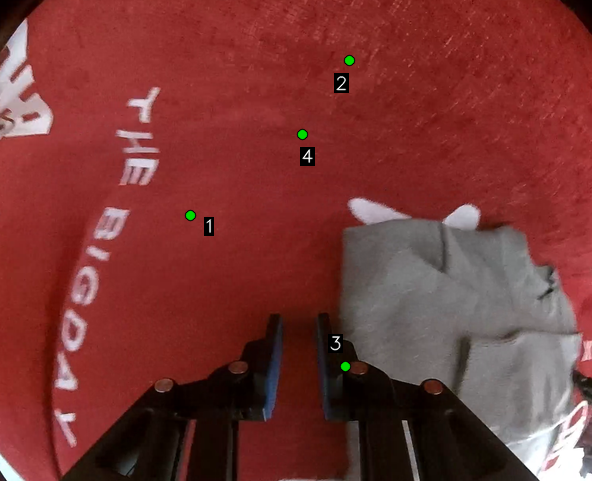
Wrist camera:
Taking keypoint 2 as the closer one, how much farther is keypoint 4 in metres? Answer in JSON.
{"answer_m": 0.046}
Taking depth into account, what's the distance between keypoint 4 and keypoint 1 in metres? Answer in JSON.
{"answer_m": 0.091}
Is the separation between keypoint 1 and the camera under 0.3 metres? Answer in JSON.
{"answer": true}
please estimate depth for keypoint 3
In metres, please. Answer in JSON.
{"answer_m": 0.079}
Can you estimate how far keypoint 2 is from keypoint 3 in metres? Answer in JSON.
{"answer_m": 0.133}
